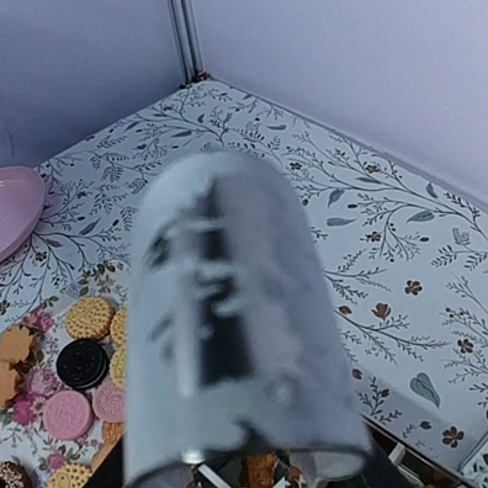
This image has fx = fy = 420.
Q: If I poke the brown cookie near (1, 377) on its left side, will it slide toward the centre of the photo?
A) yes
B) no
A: A) yes
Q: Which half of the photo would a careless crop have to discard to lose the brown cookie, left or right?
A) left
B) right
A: A) left
